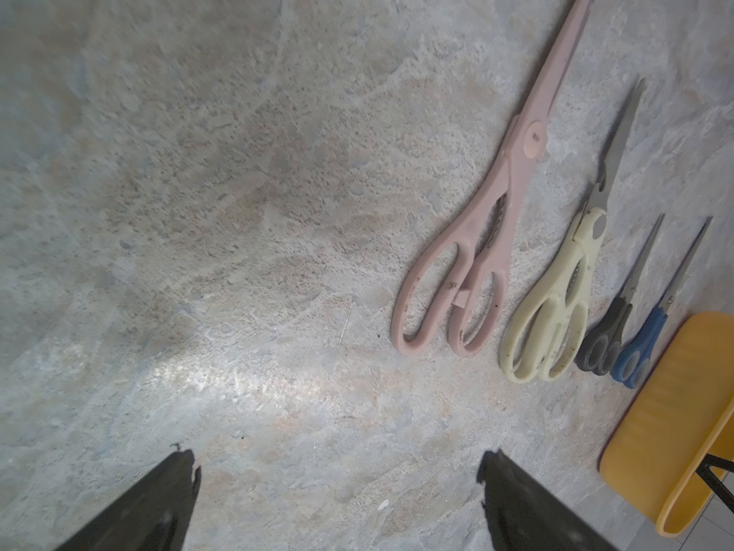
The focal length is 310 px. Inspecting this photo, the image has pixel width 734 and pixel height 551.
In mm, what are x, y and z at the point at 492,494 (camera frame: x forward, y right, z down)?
(87, 35, 57)

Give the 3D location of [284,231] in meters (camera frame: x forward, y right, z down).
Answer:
(0.125, -0.034, -0.017)

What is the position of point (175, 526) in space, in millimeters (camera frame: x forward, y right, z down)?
(76, -51, 63)

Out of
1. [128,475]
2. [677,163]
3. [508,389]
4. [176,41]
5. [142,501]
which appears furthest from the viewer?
[677,163]

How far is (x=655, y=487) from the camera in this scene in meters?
0.329

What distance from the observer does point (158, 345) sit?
0.110m

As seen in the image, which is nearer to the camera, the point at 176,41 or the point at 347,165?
the point at 176,41

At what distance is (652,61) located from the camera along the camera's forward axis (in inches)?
8.53

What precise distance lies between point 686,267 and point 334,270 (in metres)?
0.386

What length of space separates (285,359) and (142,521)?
79mm

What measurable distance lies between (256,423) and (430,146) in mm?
147

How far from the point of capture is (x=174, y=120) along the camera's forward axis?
0.320 ft

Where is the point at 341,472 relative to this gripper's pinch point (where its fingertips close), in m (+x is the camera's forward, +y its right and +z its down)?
(0.082, -0.007, 0.053)

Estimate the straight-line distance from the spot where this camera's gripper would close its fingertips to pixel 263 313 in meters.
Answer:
0.064

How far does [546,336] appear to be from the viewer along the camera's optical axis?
0.224 metres

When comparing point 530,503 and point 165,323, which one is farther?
point 165,323

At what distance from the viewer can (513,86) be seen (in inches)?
6.50

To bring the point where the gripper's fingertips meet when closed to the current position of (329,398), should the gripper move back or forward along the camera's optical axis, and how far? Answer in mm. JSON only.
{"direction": "forward", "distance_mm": 64}

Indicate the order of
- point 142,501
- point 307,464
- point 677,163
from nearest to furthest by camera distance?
point 142,501 < point 307,464 < point 677,163

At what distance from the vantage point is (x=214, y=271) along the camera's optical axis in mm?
114

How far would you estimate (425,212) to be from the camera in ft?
0.520

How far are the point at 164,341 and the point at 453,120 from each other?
0.508 feet

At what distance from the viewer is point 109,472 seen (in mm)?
111

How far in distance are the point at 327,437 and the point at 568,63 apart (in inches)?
8.83

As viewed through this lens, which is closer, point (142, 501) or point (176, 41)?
point (142, 501)

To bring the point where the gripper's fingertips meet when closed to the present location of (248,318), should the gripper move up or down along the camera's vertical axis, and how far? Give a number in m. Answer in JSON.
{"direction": "up", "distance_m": 0.037}

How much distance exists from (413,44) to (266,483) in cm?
20.2
